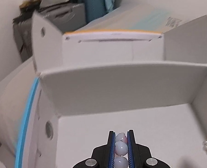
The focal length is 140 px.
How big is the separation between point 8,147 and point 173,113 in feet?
1.45

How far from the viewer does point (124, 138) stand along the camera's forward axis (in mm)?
110

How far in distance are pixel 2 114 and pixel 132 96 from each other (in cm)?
34.7

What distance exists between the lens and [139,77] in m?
0.24

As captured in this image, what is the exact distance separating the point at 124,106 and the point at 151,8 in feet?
3.71

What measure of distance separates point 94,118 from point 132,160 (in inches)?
8.73

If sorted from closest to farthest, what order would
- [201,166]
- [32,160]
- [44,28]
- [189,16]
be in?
[32,160] < [201,166] < [44,28] < [189,16]

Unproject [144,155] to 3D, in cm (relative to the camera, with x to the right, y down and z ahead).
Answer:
(2.5, 4.5, 7.8)

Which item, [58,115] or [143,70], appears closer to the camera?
[143,70]

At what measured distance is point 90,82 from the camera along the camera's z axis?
9.56 inches

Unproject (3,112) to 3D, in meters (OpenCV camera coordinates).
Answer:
(-0.283, 0.067, 0.315)

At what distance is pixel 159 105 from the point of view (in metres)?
0.30

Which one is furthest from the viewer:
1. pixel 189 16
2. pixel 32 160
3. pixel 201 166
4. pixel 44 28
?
pixel 189 16

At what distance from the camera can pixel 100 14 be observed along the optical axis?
103.2cm

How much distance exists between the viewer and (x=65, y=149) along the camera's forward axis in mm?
241

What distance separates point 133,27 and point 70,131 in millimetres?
708

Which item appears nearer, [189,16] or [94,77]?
[94,77]

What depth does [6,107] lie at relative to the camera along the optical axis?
0.32m

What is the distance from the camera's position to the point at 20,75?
0.41 meters

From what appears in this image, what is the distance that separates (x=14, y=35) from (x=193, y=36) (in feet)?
2.98

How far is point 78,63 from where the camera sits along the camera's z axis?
1.447ft

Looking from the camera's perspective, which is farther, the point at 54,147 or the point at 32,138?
the point at 54,147

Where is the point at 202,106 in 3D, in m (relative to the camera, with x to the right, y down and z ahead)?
(0.221, 0.044, 0.256)
